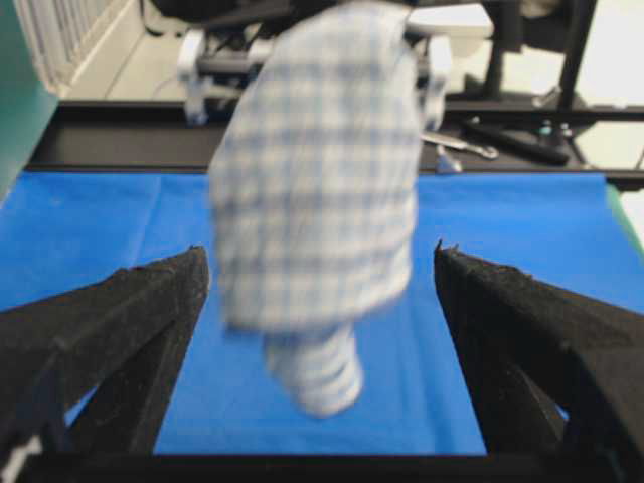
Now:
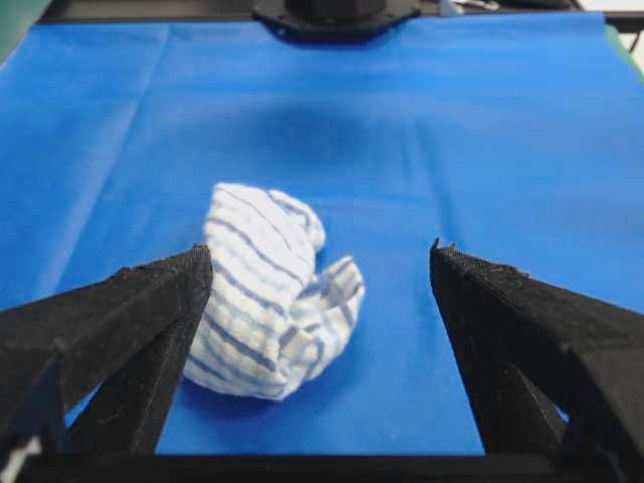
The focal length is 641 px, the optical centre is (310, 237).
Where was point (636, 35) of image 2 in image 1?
[636, 194]
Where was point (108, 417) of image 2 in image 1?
on the gripper
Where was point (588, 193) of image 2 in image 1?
hidden
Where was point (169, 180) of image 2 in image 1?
hidden
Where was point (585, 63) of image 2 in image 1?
[585, 237]
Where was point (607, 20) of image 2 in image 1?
[607, 180]
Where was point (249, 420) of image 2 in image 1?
out of view
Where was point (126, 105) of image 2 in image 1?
hidden
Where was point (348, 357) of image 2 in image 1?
out of view
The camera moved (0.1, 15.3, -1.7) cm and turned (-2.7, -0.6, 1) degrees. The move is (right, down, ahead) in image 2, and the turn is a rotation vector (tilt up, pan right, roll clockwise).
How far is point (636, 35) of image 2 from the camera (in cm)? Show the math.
In image 1: (636, 194)
Lens distortion: small
Without the rotation = (636, 194) rotated by (2.7, 0.6, -1) degrees = (645, 157)
Shift in y = 157 − 35 = 122 px
Pixels from centre = 157 − 237 = -80 px
Depth = (focal length × move down − pixels from centre × move ahead) ÷ shift = (641 × 15.3 − (-80) × (-1.7)) ÷ 122 = (9807.3 − 136) ÷ 122 = 9671.3 ÷ 122 = 79.3 cm
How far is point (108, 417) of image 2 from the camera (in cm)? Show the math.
In image 1: it moves with the camera, so can't triangulate
Depth by eye ≈ 12.8 cm
